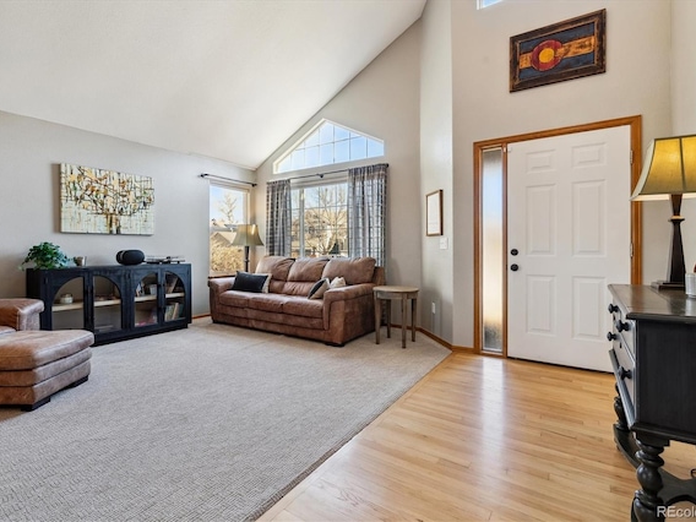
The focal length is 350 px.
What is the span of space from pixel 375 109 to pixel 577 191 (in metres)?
2.91

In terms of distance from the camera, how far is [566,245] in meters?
3.12

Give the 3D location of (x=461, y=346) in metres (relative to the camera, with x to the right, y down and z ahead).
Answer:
(1.15, 0.87, 3.57)

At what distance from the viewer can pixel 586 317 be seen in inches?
120

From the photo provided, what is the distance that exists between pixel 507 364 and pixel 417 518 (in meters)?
2.19

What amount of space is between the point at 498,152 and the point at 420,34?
2.24m

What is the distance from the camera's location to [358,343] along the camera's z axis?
12.9 ft

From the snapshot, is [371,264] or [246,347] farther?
[371,264]

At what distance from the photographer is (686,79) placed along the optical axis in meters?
2.46

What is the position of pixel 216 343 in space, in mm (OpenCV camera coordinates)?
(-1475, 926, 3894)

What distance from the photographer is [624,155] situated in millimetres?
2888

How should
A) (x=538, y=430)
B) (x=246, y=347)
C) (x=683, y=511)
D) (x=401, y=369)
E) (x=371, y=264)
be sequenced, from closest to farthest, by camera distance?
(x=683, y=511) → (x=538, y=430) → (x=401, y=369) → (x=246, y=347) → (x=371, y=264)

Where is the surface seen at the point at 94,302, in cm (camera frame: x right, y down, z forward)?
(-284, 46, 389)

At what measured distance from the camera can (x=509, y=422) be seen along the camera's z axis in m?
2.14

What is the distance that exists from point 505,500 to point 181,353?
3.15 metres

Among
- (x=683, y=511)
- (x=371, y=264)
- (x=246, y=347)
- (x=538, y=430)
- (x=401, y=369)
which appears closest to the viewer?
(x=683, y=511)

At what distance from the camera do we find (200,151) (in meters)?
5.28

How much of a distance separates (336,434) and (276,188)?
4614 millimetres

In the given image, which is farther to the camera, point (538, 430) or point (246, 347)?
point (246, 347)

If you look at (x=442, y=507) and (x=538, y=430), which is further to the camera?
(x=538, y=430)

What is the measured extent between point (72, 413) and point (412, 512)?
2.19 meters

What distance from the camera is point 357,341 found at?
404cm

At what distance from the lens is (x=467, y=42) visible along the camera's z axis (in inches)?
136
